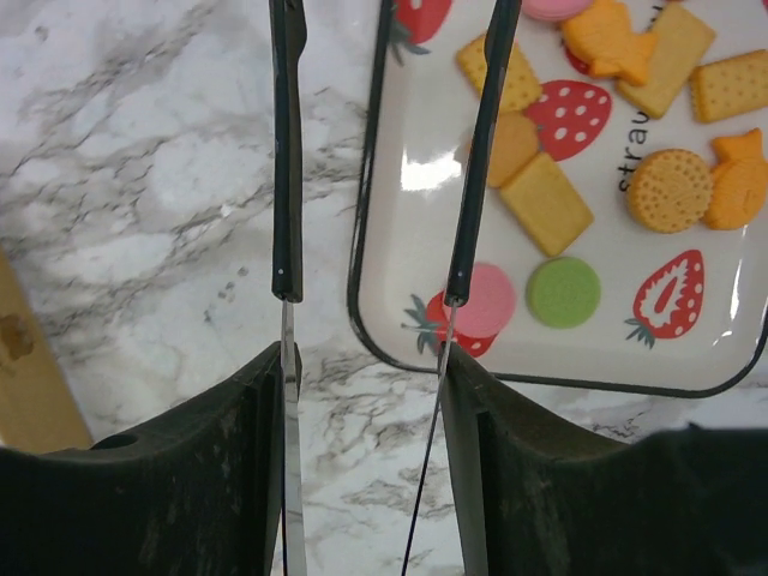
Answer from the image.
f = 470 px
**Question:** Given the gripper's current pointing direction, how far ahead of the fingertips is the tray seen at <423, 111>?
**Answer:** 17.3 centimeters along the approach axis.

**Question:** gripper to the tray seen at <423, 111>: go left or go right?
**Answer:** I'd say right.

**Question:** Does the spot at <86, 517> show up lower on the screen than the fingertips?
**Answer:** Yes.

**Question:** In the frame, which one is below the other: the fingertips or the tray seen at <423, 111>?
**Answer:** The fingertips appear below the tray seen at <423, 111> in the frame.

